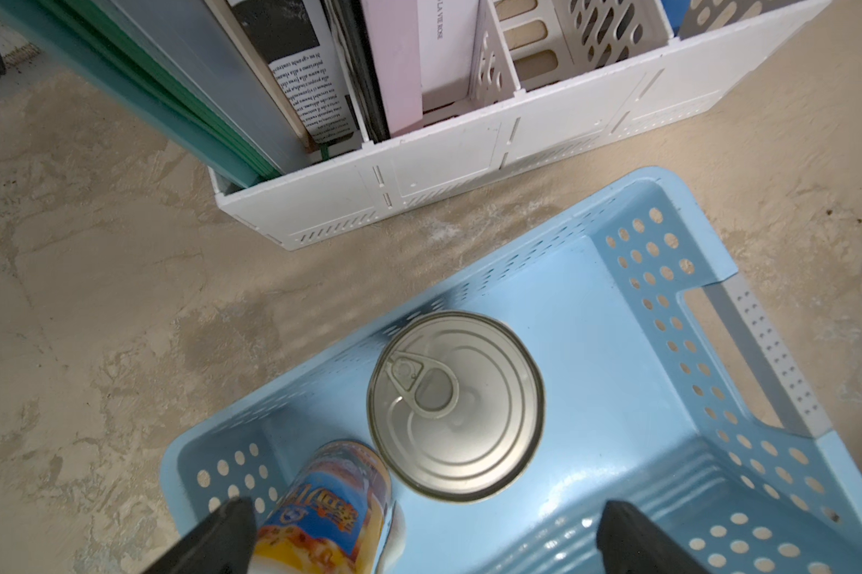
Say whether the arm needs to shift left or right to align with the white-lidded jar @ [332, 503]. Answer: Left.
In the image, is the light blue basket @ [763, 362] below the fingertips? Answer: No.
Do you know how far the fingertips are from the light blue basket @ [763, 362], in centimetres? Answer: Approx. 18.1 centimetres.
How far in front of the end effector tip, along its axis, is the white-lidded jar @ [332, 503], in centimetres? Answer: Approx. 5.2 centimetres.
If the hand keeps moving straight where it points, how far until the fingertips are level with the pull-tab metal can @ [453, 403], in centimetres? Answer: Approx. 5.5 centimetres.
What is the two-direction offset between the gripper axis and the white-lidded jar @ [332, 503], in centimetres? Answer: Left by 4.6 centimetres / down by 6.4 centimetres.
